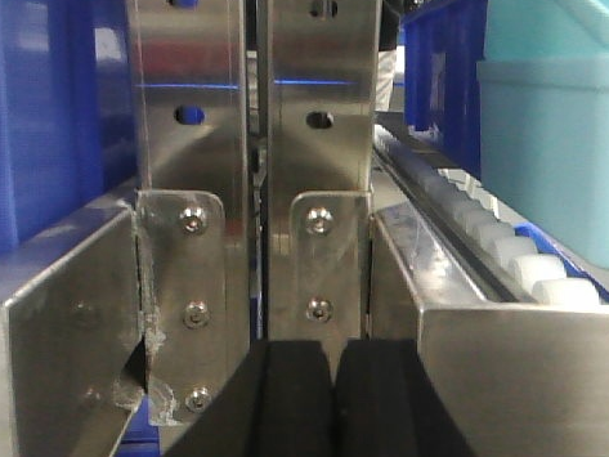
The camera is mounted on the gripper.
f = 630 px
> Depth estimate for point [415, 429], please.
0.086 m
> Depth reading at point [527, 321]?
0.187 m
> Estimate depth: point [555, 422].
0.190 m
